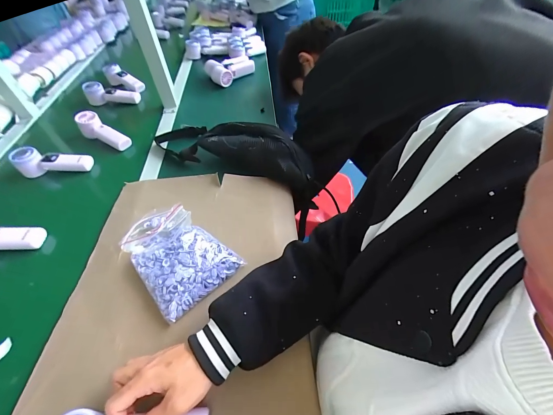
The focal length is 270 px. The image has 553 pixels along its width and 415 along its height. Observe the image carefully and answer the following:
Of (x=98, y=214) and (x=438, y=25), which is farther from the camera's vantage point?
(x=98, y=214)

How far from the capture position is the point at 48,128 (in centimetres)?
84.9

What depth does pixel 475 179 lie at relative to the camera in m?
0.197

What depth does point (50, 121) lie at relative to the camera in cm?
87.5

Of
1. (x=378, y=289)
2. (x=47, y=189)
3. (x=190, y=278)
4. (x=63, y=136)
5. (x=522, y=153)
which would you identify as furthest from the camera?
(x=63, y=136)

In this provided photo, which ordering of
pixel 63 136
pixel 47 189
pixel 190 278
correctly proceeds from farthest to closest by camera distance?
pixel 63 136
pixel 47 189
pixel 190 278

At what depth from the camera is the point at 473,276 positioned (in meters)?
0.185

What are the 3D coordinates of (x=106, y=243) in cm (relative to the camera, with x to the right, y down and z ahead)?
(-32.1, 6.8, 50.5)

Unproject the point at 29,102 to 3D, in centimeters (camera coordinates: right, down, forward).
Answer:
(-73.5, -31.2, 79.1)

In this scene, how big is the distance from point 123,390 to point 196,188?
375mm

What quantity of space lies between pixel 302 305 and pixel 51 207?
728 millimetres

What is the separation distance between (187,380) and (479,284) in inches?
11.65

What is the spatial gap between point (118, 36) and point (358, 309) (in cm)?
165.7

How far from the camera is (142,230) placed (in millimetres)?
501

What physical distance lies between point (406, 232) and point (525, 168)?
9.1 centimetres

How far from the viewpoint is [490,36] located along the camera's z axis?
19.30 inches

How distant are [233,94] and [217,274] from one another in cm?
71.5

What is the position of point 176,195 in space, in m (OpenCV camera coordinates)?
(-0.208, -0.024, 0.556)

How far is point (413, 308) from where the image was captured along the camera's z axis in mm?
216

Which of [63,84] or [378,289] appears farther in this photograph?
[63,84]

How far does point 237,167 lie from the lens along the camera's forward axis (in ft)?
2.185

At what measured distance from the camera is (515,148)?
0.187 meters

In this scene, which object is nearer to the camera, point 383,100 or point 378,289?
point 378,289
